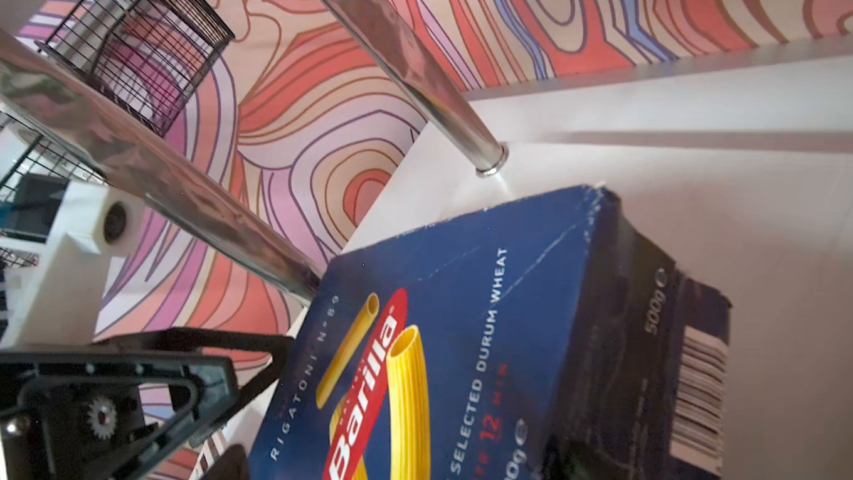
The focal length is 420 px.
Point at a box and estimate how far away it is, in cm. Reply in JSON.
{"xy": [532, 330], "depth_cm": 10.9}
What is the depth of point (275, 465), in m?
0.182
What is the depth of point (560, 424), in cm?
9.3
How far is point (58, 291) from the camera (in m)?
0.199
